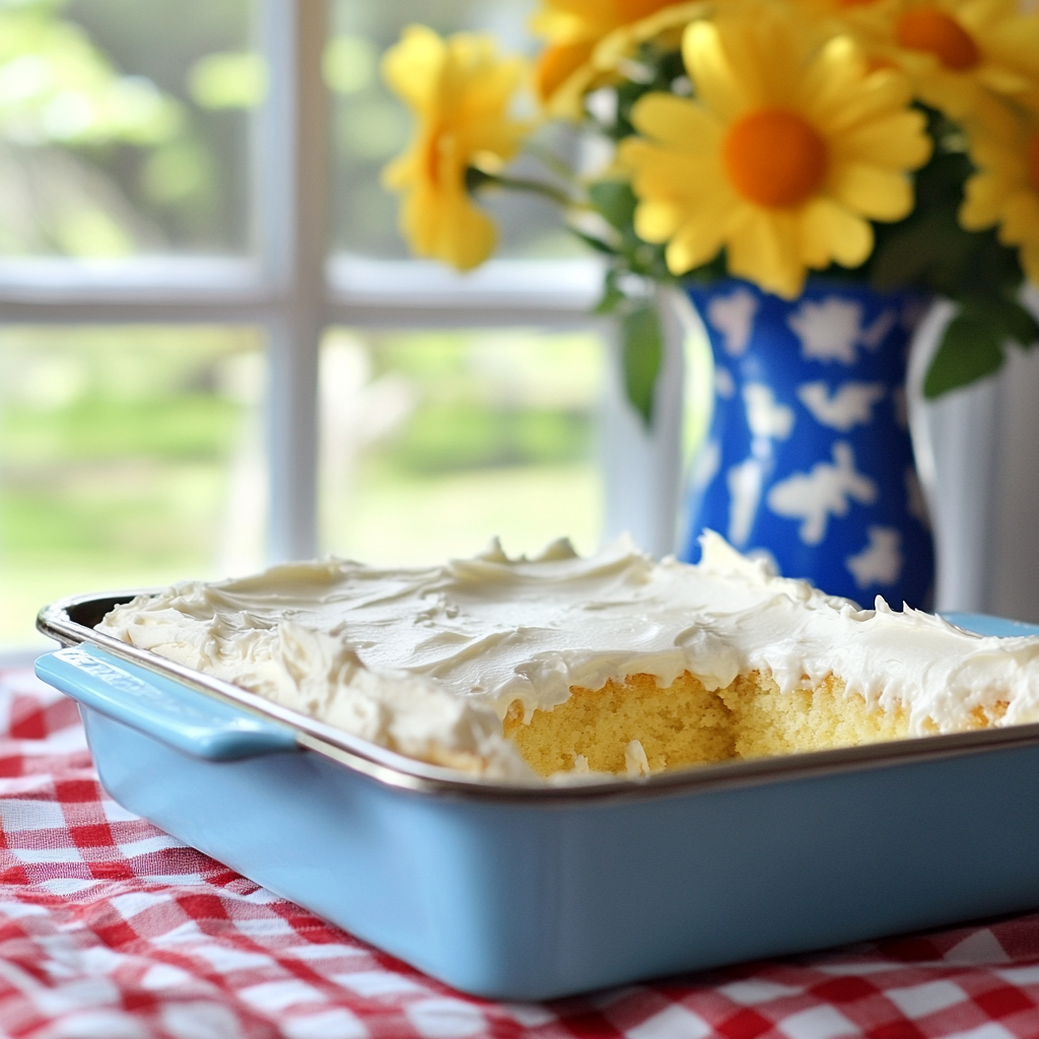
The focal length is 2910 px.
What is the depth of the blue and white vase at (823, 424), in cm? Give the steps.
Opposite edges: (825, 281), (825, 593)
Actual size ≈ 10.8 cm
Apparent size = 593 - 281 = 312 px
Distance from the camera = focal length * actual size / apparent size = 2910 * 10.8 / 312 = 100.7 cm
